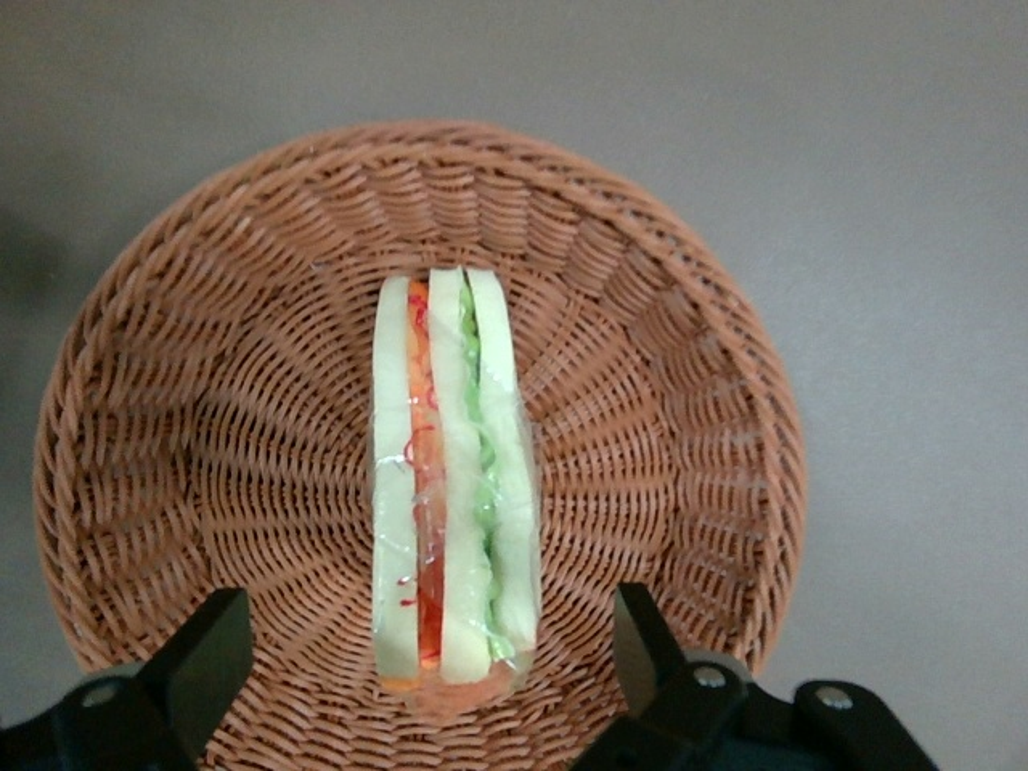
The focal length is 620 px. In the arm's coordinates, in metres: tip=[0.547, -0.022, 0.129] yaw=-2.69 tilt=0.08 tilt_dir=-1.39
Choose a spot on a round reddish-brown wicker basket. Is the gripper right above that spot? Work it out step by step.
Round reddish-brown wicker basket: pixel (177, 370)
Going straight down, the gripper lands at: (474, 576)
Error right in the picture ≈ -0.125 m
Error up in the picture ≈ 0.055 m
Picture right, in the arm's axes = (cos(yaw), sin(yaw)) = (cos(-2.69), sin(-2.69)) = (-0.900, -0.436)
Picture up, in the arm's axes = (-sin(yaw), cos(yaw)) = (0.436, -0.900)
Move = error right · picture right + error up · picture up = -0.125 · (-0.900, -0.436) + 0.055 · (0.436, -0.900) = (0.136, 0.005) m
Target = tip + move = (0.547, -0.022) + (0.136, 0.005) = (0.683, -0.017) m
Length of the move = √(0.136² + 0.005²) = 0.136 m
Lined up (within 0.02 m)? 0.136 ≥ 0.02, so no
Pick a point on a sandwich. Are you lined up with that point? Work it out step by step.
Sandwich: pixel (448, 500)
Going straight down, the gripper lands at: (474, 576)
Error right in the picture ≈ -0.008 m
Error up in the picture ≈ 0.017 m
Picture right, in the arm's axes = (cos(yaw), sin(yaw)) = (cos(-2.69), sin(-2.69)) = (-0.900, -0.436)
Picture up, in the arm's axes = (-sin(yaw), cos(yaw)) = (0.436, -0.900)
Move = error right · picture right + error up · picture up = -0.008 · (-0.900, -0.436) + 0.017 · (0.436, -0.900) = (0.015, -0.012) m
Target = tip + move = (0.547, -0.022) + (0.015, -0.012) = (0.562, -0.034) m
Length of the move = √(0.015² + (-0.012)²) = 0.019 m
Lined up (within 0.02 m)? 0.019 < 0.02, so yes
